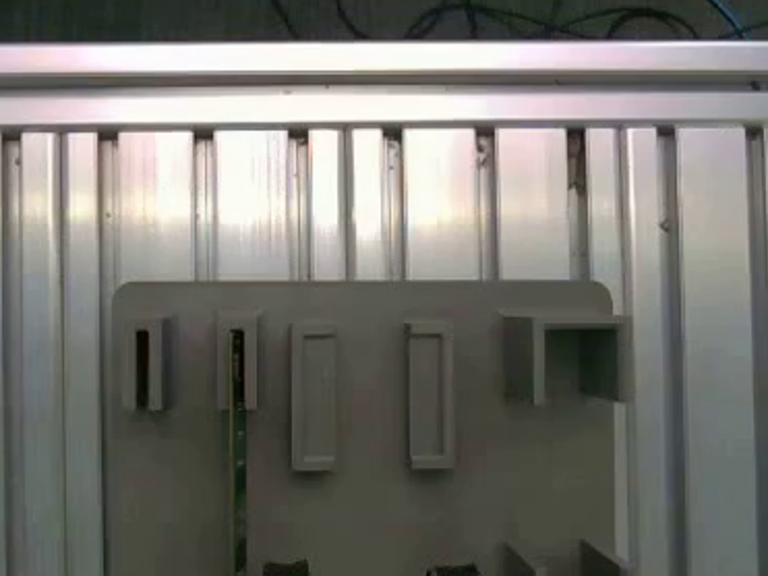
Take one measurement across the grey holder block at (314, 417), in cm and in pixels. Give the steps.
Real span ≈ 5.9 cm
Opposite edges: (314, 322), (314, 471)
Apparent span = 471 − 322 = 149 px
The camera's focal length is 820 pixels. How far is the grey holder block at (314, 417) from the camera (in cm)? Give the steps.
Distance = focal length × real span ÷ apparent span = 820 × 5.9 ÷ 149 = 32.5 cm
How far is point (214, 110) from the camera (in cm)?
34.5
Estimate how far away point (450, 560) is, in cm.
33.5
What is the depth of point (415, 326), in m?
0.327
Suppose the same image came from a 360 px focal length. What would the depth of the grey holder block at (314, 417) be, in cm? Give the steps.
Distance = focal length × real span ÷ apparent span = 360 × 5.9 ÷ 149 = 14.3 cm
